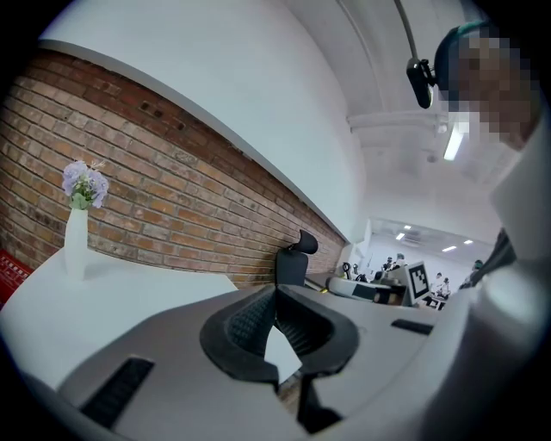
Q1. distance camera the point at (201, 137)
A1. About 508 mm

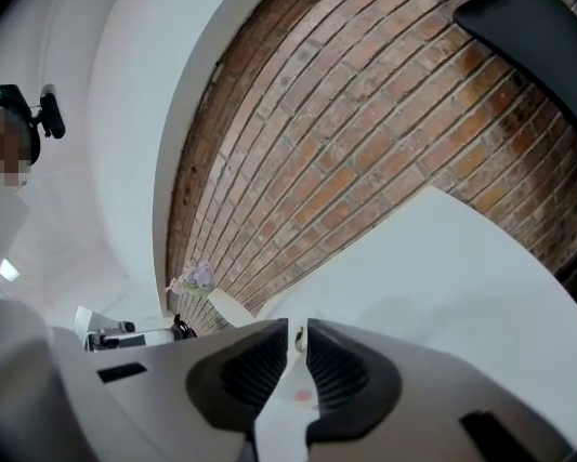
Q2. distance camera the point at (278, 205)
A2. About 524 mm

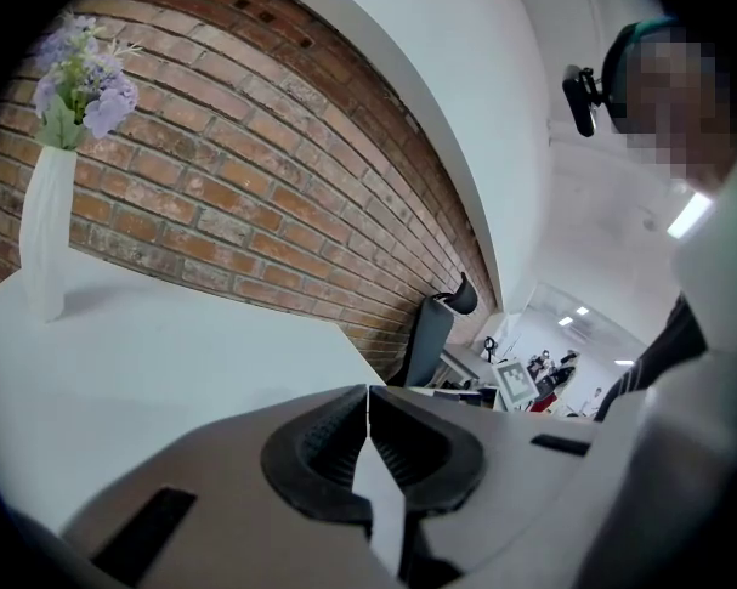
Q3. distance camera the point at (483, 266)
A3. About 1310 mm

